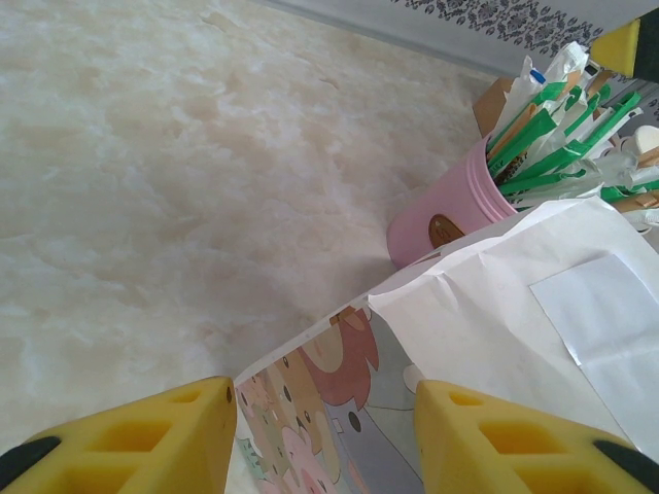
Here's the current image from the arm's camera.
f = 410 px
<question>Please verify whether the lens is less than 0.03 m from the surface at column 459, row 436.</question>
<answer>Nope.</answer>
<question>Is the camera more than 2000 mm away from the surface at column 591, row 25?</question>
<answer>Nope.</answer>
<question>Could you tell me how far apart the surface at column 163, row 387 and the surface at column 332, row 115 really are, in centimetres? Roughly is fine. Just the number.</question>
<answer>36</answer>
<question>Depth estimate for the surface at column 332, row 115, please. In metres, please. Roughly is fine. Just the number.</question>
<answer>0.50</answer>
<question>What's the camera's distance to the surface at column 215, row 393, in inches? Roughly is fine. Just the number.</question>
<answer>3</answer>
